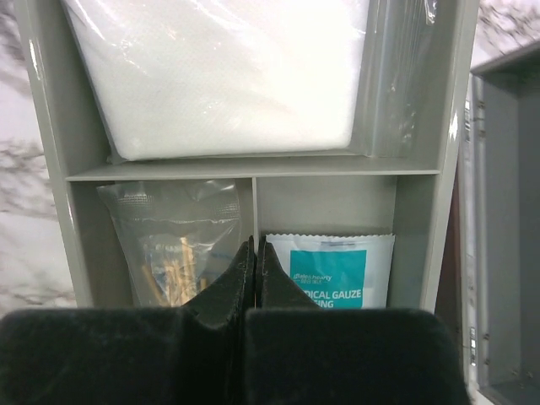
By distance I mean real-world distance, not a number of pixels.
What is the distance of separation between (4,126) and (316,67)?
375 millimetres

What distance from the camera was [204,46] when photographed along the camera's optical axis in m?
0.110

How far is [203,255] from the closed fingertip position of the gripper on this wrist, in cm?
2.5

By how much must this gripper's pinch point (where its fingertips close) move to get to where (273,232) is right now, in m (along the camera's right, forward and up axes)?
(0.007, 0.004, 0.007)

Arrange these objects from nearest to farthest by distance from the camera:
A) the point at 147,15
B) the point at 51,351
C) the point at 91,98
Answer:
the point at 51,351, the point at 147,15, the point at 91,98

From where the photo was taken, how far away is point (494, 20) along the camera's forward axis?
14.35 inches

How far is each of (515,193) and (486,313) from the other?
0.322 ft

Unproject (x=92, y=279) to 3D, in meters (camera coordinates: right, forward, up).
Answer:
(-0.073, 0.133, -0.031)

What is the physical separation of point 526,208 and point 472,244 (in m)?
0.049

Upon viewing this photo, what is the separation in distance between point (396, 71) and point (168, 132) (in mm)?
99

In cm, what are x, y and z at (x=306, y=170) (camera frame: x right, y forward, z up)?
(1.2, 11.9, 1.2)

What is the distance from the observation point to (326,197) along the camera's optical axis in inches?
5.92

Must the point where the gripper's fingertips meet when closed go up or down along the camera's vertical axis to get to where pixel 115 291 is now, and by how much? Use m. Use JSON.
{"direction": "down", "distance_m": 0.020}

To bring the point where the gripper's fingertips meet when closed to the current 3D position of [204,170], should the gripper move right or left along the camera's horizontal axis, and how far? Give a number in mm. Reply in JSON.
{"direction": "left", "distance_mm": 19}

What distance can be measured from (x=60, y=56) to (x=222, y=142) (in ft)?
0.209

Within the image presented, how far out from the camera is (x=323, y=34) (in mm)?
111

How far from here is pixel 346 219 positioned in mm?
153

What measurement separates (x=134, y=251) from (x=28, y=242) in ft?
0.946

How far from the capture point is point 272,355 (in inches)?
1.21

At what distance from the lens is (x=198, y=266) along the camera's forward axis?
15.1cm

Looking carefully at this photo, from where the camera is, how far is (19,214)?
1.151 ft

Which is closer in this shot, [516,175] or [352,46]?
[352,46]

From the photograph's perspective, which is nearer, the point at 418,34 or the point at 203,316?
the point at 203,316

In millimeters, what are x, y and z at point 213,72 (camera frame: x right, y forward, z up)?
(-20, 113, 45)

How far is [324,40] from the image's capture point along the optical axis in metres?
0.111

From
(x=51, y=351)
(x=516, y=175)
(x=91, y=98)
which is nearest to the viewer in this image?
(x=51, y=351)

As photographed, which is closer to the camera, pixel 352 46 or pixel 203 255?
pixel 352 46
